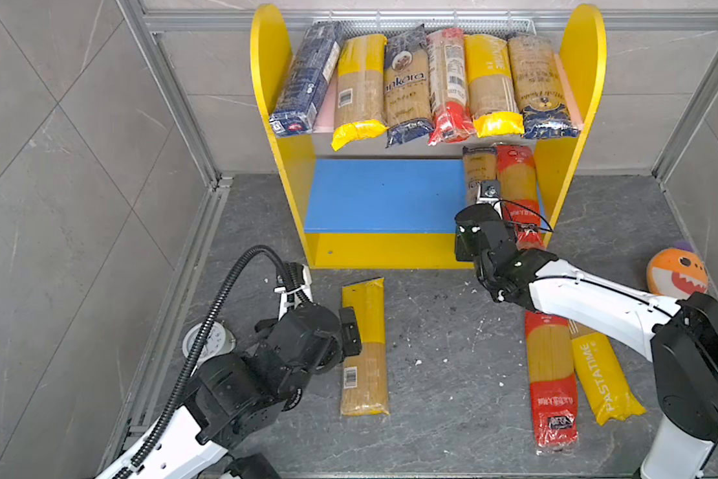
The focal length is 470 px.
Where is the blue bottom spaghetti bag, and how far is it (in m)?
(546, 111), 0.701 m
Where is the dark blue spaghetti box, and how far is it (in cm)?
(306, 70), 75.1 cm
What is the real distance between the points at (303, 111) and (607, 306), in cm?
48.4
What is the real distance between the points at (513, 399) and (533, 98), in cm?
53.9
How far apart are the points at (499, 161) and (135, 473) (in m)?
0.817
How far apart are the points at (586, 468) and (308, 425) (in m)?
0.486
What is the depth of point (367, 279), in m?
1.024
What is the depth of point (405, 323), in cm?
96.4
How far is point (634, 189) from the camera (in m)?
1.213
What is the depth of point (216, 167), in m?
1.250
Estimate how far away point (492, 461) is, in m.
0.803
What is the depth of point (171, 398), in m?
0.450
